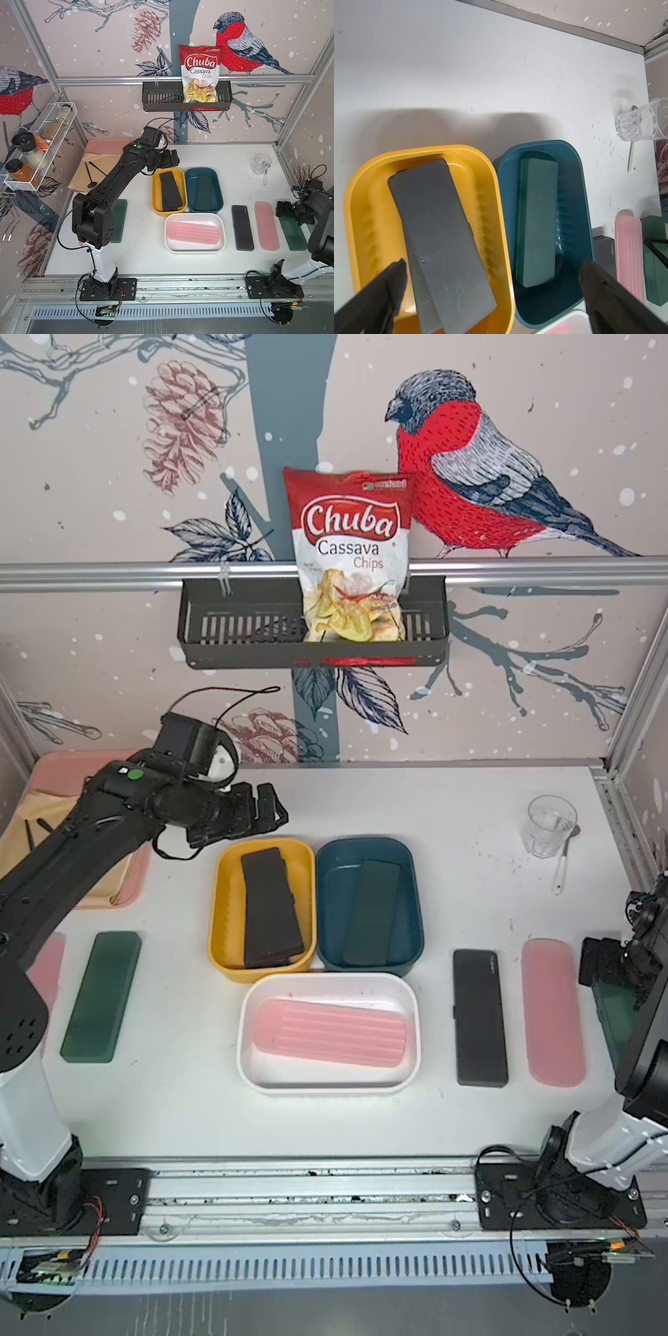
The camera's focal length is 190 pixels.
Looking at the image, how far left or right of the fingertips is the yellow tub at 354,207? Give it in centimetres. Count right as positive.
-13.9
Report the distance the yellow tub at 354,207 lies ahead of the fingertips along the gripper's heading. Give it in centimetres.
8.6
